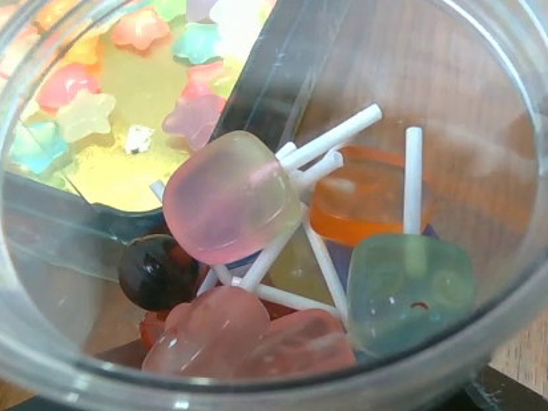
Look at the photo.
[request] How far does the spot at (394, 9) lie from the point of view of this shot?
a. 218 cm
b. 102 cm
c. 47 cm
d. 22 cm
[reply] d.
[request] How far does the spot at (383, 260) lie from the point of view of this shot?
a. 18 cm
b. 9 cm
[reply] b.
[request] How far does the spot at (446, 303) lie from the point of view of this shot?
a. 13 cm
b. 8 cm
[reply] b.
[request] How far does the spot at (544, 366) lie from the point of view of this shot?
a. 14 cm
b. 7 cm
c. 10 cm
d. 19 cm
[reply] a.
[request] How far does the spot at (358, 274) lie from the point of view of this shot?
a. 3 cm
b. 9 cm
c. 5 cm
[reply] b.
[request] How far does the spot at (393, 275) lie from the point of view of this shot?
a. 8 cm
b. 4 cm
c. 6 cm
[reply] a.
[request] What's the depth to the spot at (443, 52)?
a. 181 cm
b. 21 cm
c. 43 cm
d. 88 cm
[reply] b.
